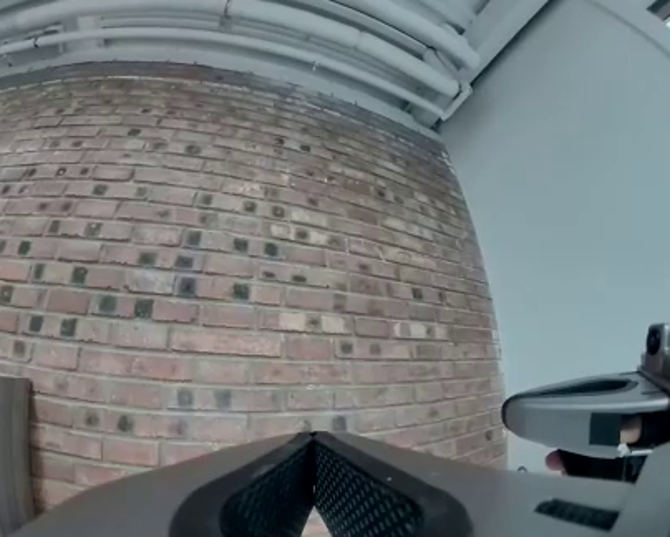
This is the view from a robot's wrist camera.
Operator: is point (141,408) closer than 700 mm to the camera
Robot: yes
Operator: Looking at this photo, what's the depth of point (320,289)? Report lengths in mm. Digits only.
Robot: 617
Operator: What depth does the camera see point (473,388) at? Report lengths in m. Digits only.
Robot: 0.707
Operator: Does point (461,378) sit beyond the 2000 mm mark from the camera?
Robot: no
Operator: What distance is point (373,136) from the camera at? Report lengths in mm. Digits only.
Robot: 1038
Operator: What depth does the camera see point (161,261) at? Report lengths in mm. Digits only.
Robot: 481
